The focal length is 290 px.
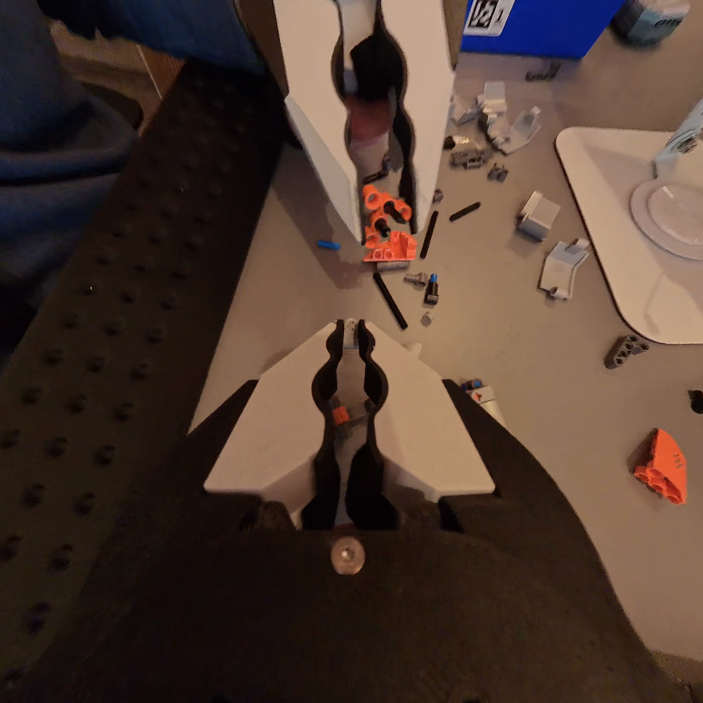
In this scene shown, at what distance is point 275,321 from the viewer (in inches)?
7.83

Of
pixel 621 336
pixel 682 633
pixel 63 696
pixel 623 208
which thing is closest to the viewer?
pixel 63 696

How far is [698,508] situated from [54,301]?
0.401m

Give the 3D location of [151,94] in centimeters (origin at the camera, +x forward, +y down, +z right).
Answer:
(132.2, -115.1, -89.5)

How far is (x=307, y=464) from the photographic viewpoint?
68mm

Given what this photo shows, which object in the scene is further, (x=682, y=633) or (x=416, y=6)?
(x=682, y=633)

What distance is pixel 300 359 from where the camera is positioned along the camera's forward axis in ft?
0.341

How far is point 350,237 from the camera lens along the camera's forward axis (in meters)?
0.228

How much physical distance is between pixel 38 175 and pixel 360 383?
240 millimetres

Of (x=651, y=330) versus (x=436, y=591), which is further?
(x=651, y=330)

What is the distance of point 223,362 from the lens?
0.613 ft

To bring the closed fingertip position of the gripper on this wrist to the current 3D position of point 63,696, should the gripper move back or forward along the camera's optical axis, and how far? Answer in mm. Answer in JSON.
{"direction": "back", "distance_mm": 116}

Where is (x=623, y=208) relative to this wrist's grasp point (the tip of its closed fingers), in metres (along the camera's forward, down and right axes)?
(0.104, -0.110, 0.237)

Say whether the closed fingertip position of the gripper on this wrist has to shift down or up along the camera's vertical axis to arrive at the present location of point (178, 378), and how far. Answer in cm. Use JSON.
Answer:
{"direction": "down", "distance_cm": 3.0}

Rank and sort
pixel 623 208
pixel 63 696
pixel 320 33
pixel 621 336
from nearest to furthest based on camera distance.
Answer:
pixel 63 696
pixel 320 33
pixel 621 336
pixel 623 208

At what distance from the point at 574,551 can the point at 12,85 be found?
32.7 cm

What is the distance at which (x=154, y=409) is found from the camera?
156 millimetres

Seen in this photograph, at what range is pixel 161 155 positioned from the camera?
21.2 centimetres

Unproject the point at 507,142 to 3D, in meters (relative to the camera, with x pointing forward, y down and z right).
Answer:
(0.275, -0.194, 0.145)

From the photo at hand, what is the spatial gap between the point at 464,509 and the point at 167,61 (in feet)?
2.711

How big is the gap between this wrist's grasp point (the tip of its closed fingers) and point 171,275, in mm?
120

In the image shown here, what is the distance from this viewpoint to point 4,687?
11.5 cm

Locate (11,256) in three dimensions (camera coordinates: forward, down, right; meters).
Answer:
(0.172, -0.055, -0.198)

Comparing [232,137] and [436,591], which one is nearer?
[436,591]

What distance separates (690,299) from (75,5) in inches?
19.63

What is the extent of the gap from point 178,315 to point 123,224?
3.05 inches

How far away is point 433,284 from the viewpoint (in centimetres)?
21.1
